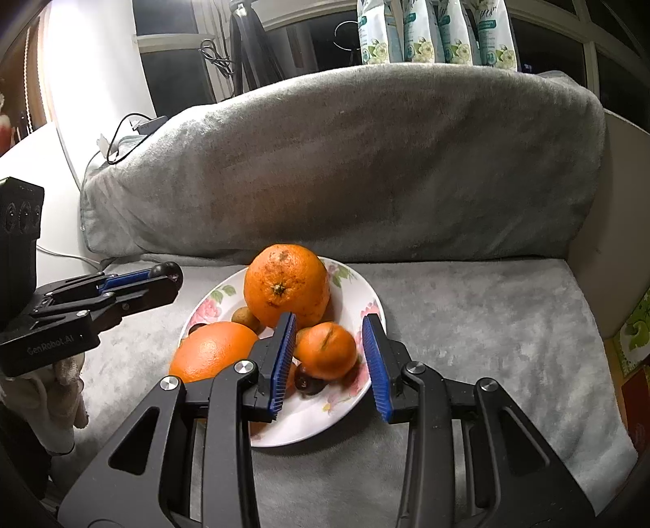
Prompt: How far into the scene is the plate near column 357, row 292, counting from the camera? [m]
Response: 0.203 m

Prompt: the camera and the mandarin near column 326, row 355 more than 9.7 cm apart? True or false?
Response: true

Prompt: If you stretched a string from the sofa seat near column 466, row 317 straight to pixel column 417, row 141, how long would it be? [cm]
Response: 15.1 cm

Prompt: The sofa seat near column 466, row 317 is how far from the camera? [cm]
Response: 18.4 cm

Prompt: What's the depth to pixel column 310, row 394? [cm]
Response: 15.9 cm

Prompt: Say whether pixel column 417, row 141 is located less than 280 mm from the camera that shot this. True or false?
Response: true

